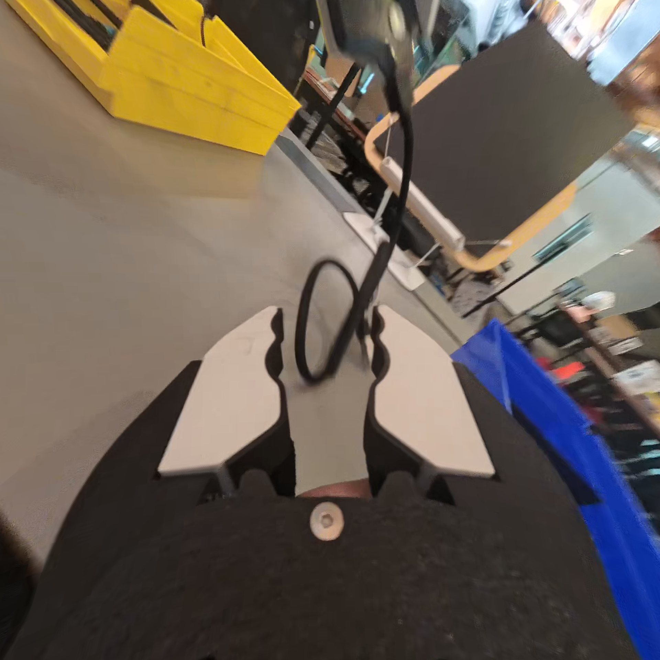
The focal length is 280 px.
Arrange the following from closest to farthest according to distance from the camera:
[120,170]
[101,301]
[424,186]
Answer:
[101,301]
[120,170]
[424,186]

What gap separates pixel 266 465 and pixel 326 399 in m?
0.179

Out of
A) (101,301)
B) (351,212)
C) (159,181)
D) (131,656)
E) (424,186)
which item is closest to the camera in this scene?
(131,656)

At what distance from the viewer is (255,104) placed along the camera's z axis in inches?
15.81

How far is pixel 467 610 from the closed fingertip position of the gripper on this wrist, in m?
0.117

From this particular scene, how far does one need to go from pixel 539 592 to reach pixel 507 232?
56.1 centimetres

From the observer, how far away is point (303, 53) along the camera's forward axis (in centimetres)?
142.8

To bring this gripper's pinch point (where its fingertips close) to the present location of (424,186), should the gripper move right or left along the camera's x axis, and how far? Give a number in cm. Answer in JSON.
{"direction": "right", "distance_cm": 16.9}

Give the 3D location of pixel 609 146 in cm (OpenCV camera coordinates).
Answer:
(51.0, -33.4, 50.5)

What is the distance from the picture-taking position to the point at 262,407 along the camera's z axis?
0.246ft

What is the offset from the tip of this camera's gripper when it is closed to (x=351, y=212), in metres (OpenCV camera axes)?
(0.051, -0.270, 0.515)

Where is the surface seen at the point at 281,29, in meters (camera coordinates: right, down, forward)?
(-0.241, -1.486, 1.370)

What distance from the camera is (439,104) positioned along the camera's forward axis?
19.75 inches

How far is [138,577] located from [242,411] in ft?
0.118

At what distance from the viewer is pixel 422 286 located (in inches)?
26.29

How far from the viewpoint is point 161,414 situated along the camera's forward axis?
0.240ft

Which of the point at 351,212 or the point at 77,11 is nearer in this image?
the point at 77,11

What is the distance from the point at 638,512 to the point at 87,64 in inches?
27.61

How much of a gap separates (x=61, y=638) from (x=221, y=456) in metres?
0.031

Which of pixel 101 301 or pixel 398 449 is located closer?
pixel 398 449

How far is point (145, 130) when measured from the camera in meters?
0.323

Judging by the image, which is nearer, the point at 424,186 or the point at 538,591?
the point at 538,591

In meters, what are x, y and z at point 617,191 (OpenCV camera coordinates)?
(5.102, -2.458, 4.907)

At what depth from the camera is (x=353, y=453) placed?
0.232 m

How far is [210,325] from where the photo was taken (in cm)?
21.8

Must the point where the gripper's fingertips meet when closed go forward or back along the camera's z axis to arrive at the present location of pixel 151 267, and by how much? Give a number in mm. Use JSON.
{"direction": "forward", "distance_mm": 71}

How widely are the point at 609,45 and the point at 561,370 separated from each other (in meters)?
3.597
